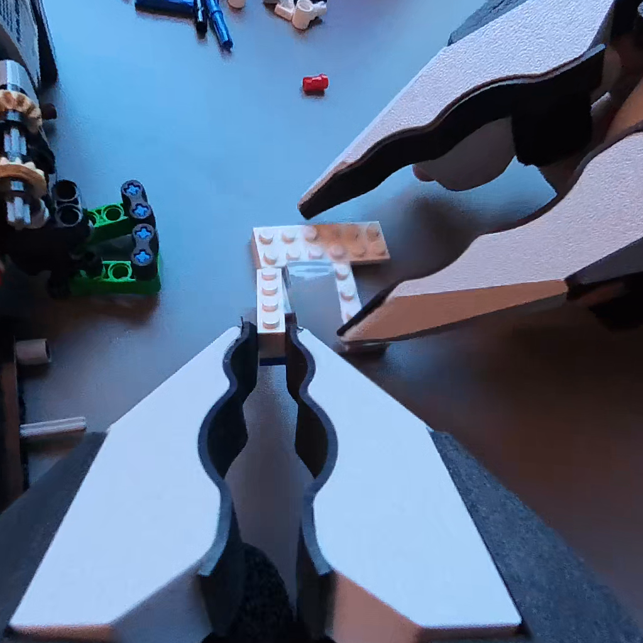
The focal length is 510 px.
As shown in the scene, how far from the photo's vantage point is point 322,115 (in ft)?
0.727

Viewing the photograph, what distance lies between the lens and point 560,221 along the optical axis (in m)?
0.141

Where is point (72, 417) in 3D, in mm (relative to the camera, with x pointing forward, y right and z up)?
(140, -74, -29)

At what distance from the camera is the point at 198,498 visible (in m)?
0.077

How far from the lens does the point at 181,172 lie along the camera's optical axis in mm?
190

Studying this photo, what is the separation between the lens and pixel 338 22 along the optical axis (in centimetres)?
24.9

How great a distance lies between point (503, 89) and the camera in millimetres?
161

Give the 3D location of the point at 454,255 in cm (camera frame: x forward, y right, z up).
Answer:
(20.8, 5.0, 2.3)

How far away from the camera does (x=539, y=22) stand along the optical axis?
159mm

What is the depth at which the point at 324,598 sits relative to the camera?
0.067 meters

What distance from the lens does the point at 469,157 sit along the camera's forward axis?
19.4 centimetres
